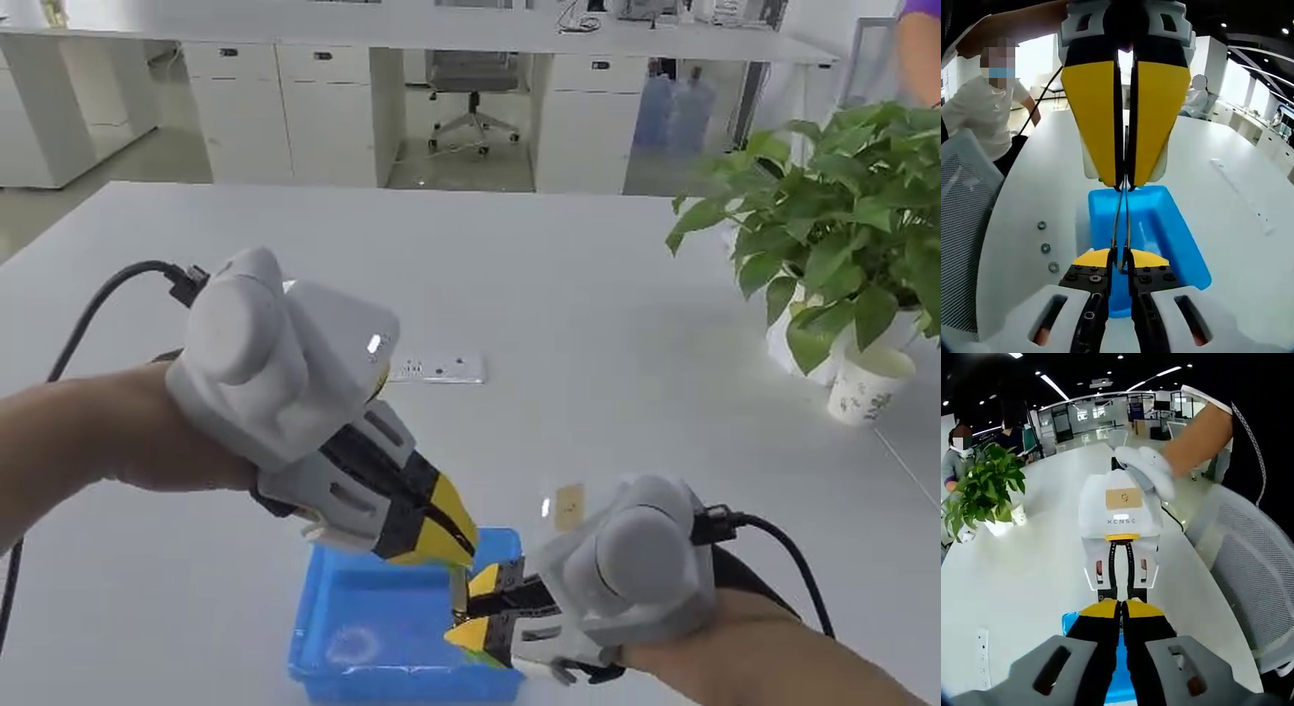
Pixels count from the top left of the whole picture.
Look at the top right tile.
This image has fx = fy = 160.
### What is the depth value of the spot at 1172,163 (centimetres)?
39.3 centimetres.

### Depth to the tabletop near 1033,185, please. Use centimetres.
Somewhere near 28.8 centimetres.

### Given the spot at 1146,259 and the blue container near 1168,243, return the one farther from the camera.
The blue container near 1168,243 is the farther one.

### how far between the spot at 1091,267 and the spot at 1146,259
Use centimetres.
approx 3.4 centimetres

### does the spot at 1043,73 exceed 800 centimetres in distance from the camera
no

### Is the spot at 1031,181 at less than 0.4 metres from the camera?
yes

